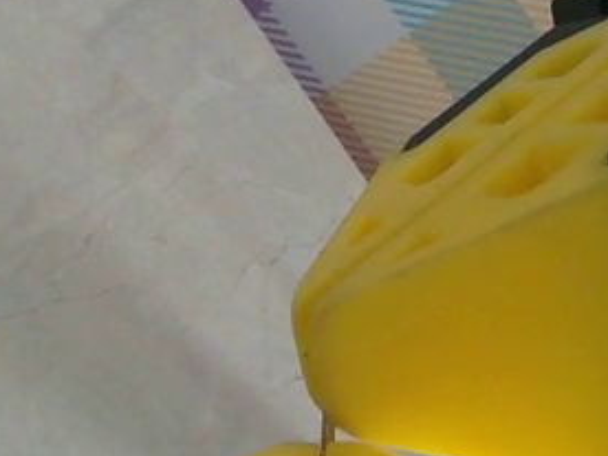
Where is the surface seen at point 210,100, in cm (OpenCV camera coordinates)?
(-6.1, -8.4, 56.2)

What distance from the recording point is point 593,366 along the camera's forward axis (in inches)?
3.21

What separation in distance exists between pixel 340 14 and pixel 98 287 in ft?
1.313

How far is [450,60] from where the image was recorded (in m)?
0.706

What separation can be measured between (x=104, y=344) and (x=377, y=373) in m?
0.318

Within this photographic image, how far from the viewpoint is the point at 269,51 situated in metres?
0.667

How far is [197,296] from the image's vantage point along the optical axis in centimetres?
45.6

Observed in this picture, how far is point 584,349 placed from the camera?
0.081 meters

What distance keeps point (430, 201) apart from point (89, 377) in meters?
0.304

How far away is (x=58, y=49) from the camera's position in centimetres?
46.4

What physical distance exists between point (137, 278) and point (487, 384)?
0.356 metres

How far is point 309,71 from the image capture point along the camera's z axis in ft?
2.456

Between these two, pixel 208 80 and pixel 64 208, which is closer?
pixel 64 208

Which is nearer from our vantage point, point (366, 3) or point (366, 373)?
point (366, 373)

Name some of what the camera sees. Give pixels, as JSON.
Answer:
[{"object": "key", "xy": [327, 432]}]

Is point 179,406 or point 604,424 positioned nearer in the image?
point 604,424

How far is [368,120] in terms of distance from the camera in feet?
2.450

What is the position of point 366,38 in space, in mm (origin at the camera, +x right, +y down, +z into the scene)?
(53, -160, 721)
